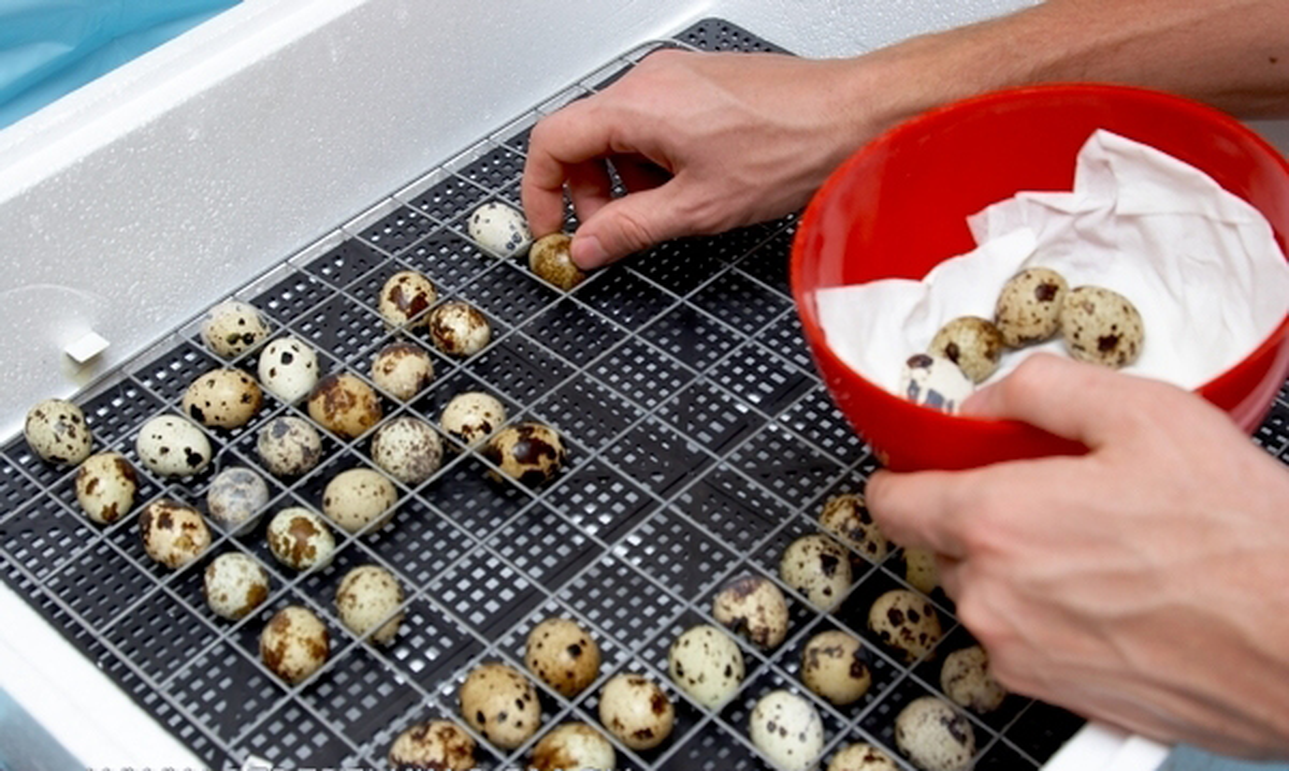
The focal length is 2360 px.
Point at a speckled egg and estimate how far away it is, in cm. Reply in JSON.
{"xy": [501, 705], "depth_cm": 79.2}
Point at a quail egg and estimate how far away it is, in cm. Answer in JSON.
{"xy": [1101, 327], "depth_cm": 81.7}
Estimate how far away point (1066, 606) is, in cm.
71.3
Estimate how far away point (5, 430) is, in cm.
92.1
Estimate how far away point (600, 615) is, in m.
0.843
